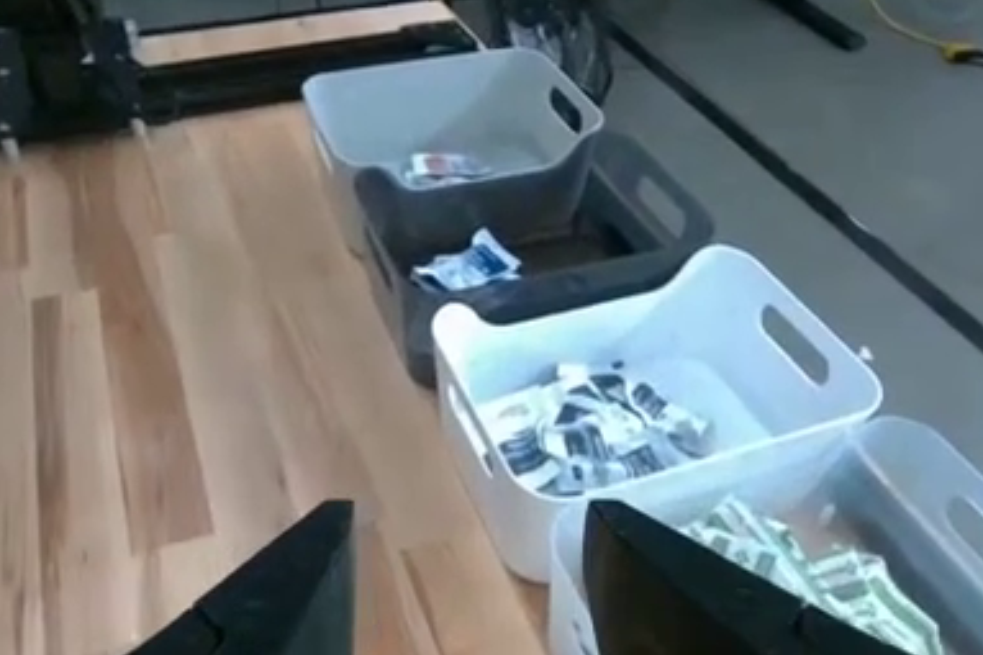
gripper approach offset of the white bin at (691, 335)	15.4 inches
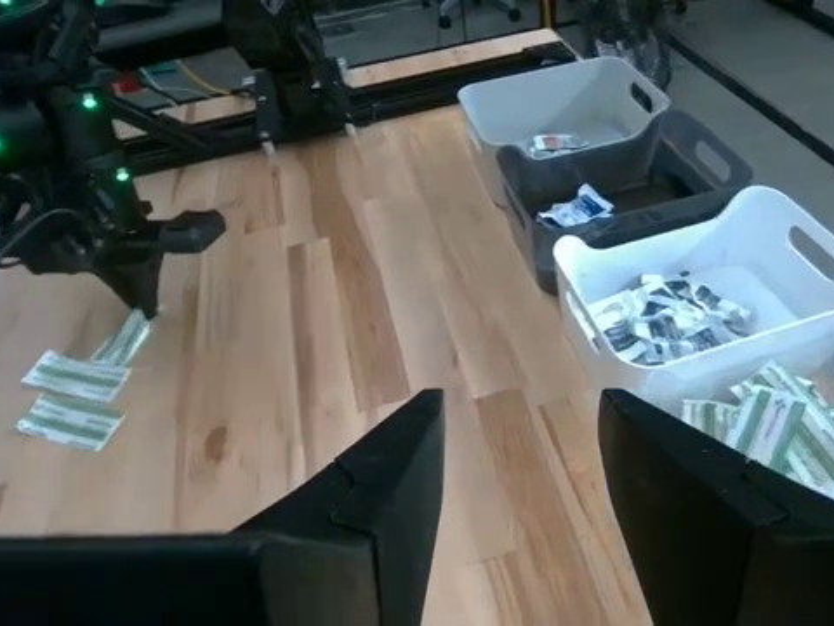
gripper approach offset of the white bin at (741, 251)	14.8 inches
